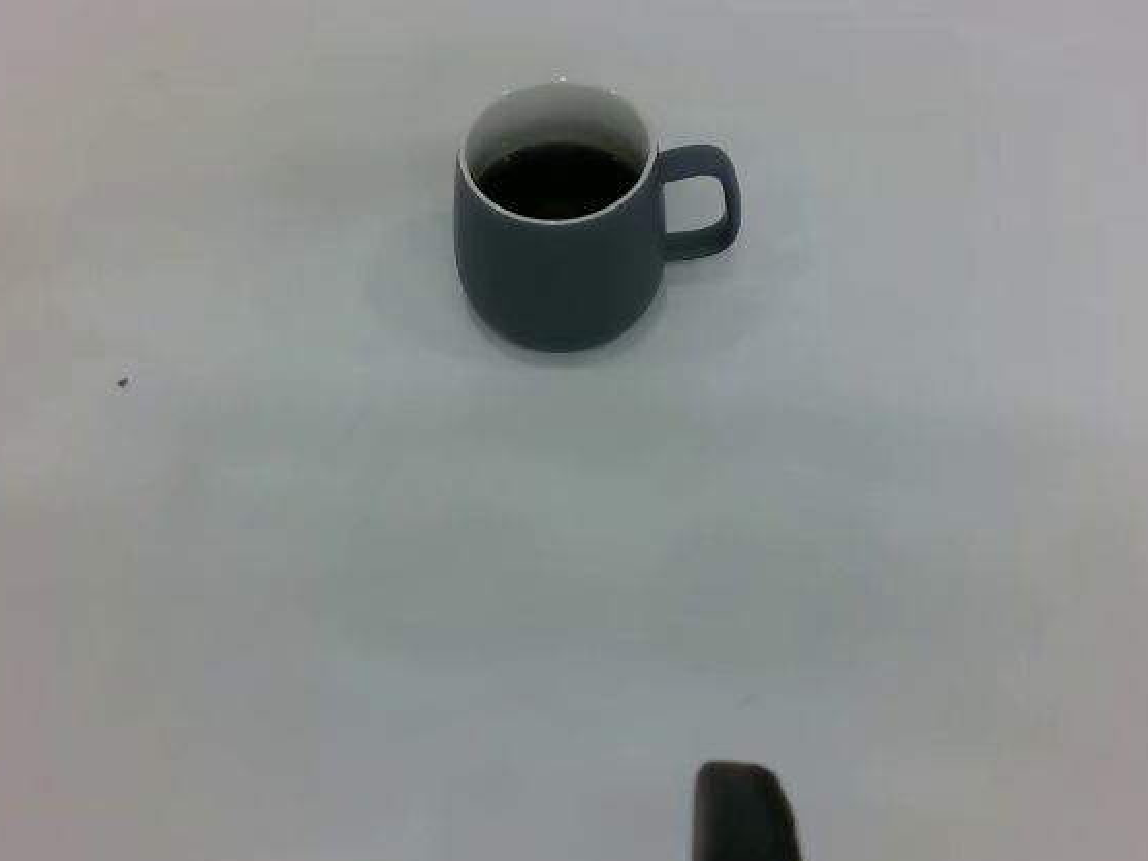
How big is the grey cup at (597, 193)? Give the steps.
Physical size ≈ 11.2 cm
Endpoints: (597, 87), (597, 345)
Size in the image = 345 - 87 = 258 px
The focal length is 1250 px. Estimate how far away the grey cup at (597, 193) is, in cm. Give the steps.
Depth = focal length * physical size / size in the image = 1250 * 11.2 / 258 = 54.3 cm
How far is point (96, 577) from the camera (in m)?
0.53
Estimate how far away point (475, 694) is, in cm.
49.7
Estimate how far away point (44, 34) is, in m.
0.69
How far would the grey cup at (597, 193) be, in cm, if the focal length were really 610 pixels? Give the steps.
Depth = focal length * physical size / size in the image = 610 * 11.2 / 258 = 26.5 cm
